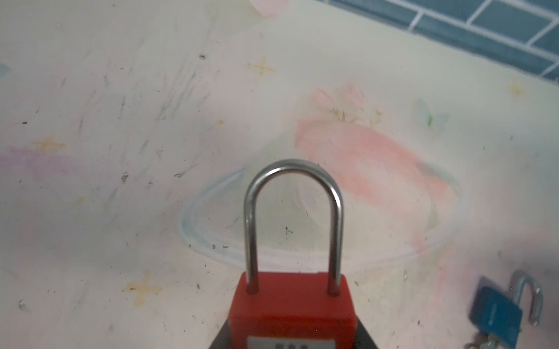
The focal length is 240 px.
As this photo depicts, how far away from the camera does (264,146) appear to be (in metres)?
0.235

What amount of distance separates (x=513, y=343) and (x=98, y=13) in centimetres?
48.0

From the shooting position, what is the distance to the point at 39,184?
0.654 feet

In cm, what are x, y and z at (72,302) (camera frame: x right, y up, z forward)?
(-14.7, -8.5, 17.6)

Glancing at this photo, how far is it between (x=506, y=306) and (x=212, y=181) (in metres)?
0.277

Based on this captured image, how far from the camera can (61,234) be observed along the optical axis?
190 mm

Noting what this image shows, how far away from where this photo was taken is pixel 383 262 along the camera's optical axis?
0.213 meters

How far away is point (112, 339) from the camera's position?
0.563 ft

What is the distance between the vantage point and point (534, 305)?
8.50 inches

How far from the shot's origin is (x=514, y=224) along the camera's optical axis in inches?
9.64

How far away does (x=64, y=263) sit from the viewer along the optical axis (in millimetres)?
183

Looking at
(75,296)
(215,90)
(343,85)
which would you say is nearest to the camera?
(75,296)

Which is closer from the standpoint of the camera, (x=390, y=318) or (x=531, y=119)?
(x=390, y=318)

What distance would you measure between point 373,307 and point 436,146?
0.177 metres

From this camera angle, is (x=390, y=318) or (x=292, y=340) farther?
(x=390, y=318)

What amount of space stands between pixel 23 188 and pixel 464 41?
51.8 centimetres

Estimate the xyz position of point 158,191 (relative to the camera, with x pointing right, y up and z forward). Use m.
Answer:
(-0.101, -0.014, 0.209)

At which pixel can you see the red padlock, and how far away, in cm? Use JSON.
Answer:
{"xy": [292, 308], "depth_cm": 7.5}
